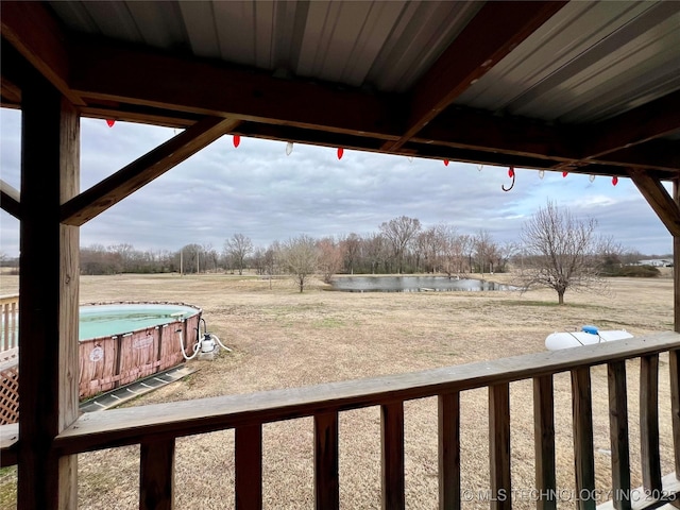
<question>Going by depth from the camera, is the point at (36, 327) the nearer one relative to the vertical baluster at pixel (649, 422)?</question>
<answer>yes</answer>
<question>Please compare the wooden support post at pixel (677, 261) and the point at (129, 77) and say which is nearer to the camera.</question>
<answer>the point at (129, 77)</answer>
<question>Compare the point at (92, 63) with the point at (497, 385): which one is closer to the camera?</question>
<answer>the point at (92, 63)</answer>
